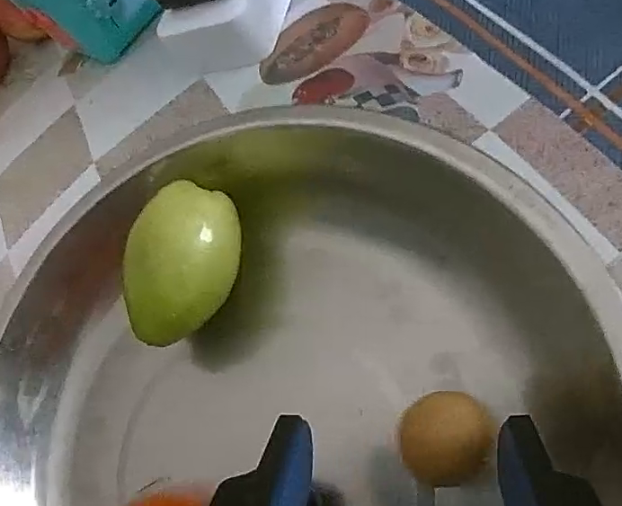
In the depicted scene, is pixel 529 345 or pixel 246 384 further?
pixel 246 384

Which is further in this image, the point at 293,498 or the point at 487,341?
the point at 487,341

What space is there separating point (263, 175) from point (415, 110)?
0.060 meters

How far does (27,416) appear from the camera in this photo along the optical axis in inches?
7.61

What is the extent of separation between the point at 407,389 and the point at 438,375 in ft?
0.033

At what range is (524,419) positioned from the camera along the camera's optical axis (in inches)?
4.34

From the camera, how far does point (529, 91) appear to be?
0.179 m

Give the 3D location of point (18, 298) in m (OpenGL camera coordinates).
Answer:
(-0.114, -0.016, -0.192)

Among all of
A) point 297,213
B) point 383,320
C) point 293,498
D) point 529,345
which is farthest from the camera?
point 297,213

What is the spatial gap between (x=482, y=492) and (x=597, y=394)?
44 mm

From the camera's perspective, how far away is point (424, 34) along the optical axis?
207mm

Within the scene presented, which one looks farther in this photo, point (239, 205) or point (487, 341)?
point (239, 205)

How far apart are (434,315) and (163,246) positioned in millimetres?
86

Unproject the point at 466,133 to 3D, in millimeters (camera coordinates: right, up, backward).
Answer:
(52, 42, -181)

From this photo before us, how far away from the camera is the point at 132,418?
0.624 feet

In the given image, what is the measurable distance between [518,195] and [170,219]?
0.340ft

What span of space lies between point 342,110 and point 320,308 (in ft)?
0.205

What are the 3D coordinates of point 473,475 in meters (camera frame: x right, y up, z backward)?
(0.043, -0.060, -0.135)

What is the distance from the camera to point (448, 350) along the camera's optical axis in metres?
0.154

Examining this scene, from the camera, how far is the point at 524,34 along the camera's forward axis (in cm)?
19.0

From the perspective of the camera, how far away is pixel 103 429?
0.193 metres

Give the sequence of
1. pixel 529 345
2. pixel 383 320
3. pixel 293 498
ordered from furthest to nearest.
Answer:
pixel 383 320
pixel 529 345
pixel 293 498

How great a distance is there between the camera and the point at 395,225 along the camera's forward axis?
0.551ft
